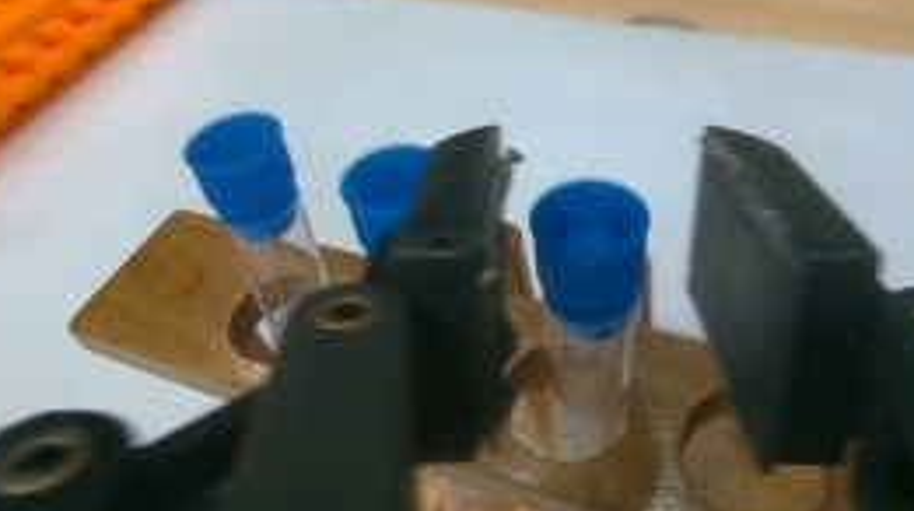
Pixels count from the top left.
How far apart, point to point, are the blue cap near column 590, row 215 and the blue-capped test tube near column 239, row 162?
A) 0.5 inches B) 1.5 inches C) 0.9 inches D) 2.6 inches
D
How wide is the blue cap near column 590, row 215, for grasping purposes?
0.5 inches
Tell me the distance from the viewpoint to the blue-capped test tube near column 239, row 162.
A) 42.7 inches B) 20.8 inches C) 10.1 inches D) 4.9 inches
D
